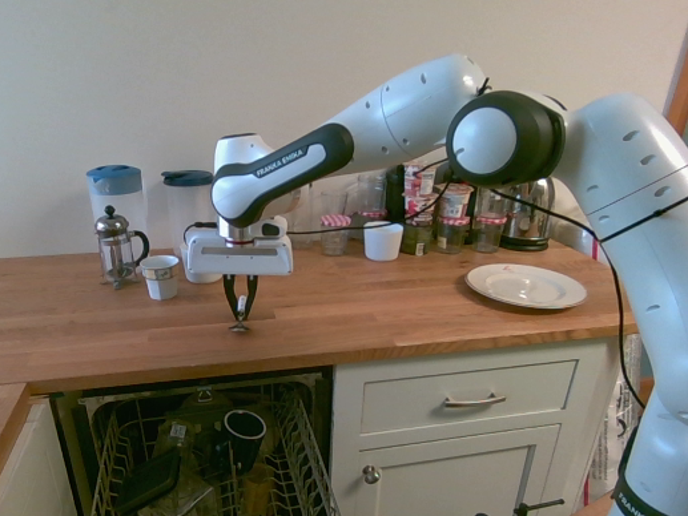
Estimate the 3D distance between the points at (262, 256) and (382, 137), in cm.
36.2
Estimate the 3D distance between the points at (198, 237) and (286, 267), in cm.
17.2
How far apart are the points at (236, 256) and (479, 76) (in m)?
0.515
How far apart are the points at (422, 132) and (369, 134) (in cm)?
7.0
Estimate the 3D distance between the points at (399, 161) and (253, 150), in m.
0.271
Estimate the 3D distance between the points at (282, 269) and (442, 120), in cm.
42.9
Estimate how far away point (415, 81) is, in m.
0.658
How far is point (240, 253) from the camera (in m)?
0.996
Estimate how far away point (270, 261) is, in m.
0.996
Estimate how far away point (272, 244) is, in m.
0.976
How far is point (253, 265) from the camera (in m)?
1.001
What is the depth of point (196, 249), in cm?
99.4
